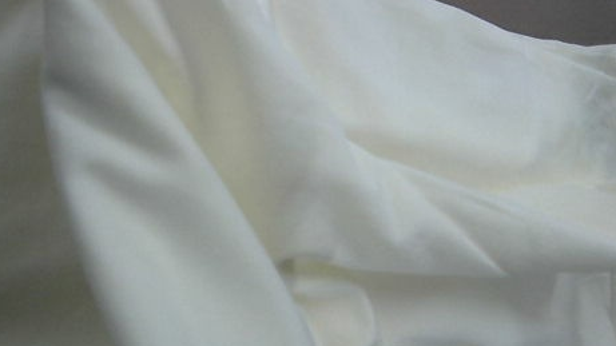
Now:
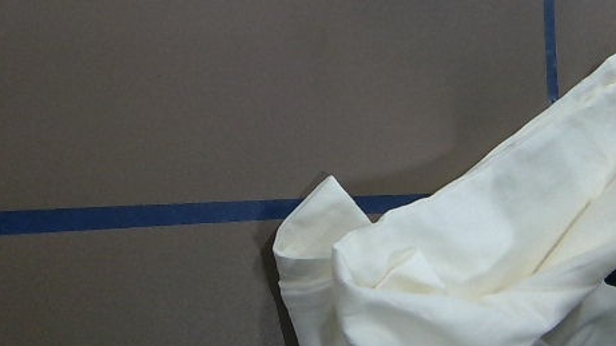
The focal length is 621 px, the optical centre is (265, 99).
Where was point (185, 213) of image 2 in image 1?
out of view
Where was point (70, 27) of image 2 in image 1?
out of view
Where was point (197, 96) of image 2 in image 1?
out of view
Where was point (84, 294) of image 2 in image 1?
out of view
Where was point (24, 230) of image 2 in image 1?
out of view
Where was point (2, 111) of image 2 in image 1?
out of view
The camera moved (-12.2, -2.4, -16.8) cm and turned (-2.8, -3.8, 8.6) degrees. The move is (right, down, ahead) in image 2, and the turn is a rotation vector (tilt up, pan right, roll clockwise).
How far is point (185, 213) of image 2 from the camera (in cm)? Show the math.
Match in image 1: out of view, so can't triangulate
Estimated depth ≈ 29.2 cm
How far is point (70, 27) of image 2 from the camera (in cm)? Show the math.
Match in image 1: out of view, so can't triangulate
Estimated depth ≈ 27.5 cm
